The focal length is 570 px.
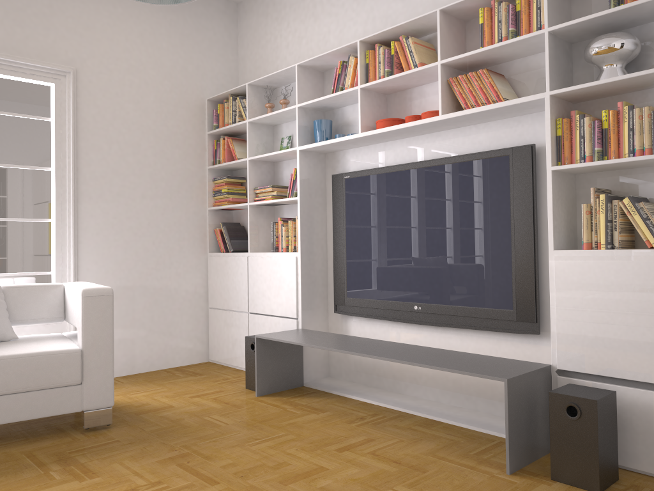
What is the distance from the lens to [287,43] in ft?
16.7

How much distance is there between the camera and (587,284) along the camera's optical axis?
2.74m

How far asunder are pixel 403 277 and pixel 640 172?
1.58 metres

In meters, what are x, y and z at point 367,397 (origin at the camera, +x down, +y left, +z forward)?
(1.12, -0.28, 3.89)

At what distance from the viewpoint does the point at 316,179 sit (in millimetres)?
4483

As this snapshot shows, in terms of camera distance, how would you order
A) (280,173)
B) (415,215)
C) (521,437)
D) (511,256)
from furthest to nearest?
(280,173), (415,215), (511,256), (521,437)

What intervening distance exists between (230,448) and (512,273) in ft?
6.04

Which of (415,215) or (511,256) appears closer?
(511,256)

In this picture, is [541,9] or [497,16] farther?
[497,16]

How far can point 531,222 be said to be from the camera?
318 centimetres

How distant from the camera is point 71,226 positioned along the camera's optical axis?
4476mm

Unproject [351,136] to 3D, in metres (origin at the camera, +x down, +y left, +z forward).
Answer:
(-0.68, -0.17, 3.95)

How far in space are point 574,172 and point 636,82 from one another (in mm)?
519

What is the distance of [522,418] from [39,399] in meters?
2.56

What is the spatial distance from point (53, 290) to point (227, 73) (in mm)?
2773

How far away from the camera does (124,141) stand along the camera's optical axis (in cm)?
483

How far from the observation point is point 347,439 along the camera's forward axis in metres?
3.10

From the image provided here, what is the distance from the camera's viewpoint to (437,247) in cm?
366

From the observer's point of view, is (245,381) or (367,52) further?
(245,381)

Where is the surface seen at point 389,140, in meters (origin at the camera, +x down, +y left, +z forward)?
(-0.66, -0.45, 4.05)

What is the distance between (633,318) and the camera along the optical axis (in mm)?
2588

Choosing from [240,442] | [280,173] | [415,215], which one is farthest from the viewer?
[280,173]

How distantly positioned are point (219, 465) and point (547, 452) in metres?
1.62
